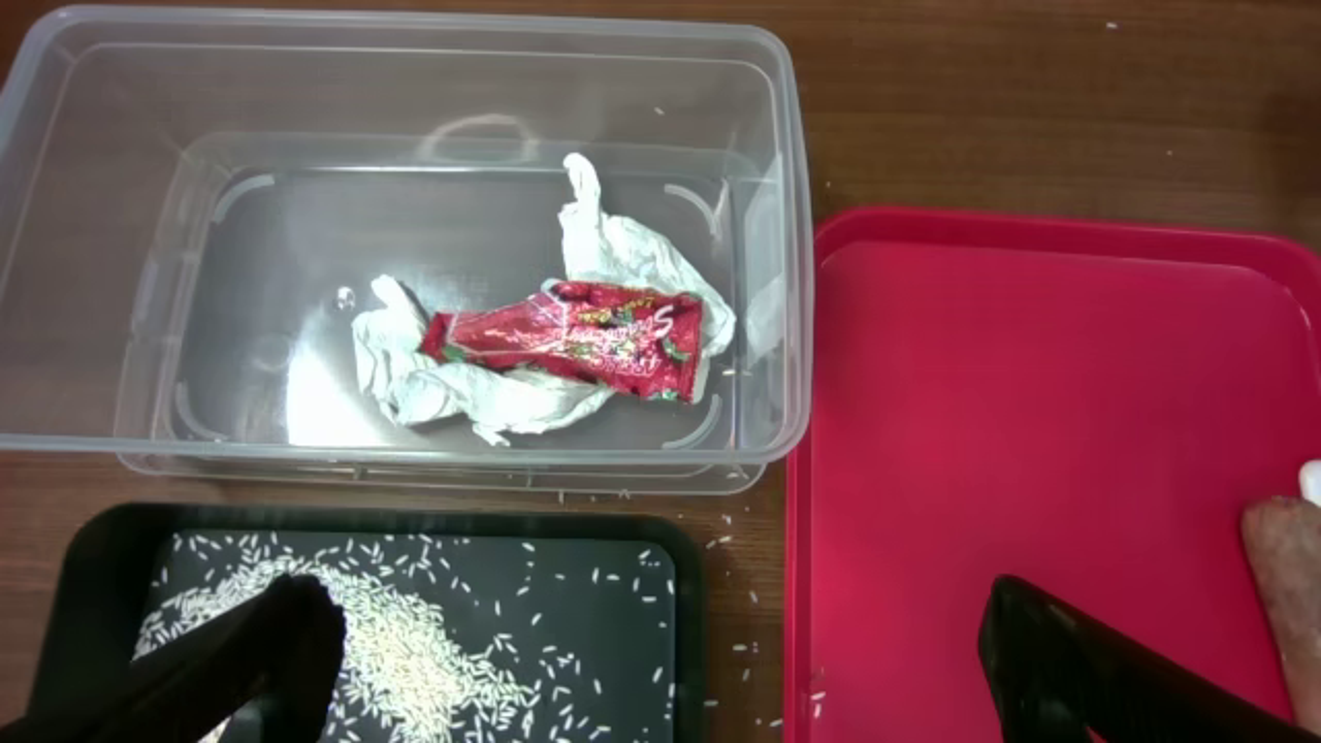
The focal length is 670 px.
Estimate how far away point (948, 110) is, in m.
0.392
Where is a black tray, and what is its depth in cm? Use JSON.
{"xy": [108, 595], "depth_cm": 29.6}
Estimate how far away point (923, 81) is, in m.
0.398
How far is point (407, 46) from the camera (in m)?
0.293
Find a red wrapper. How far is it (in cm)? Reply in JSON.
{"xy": [607, 333], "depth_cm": 32.0}
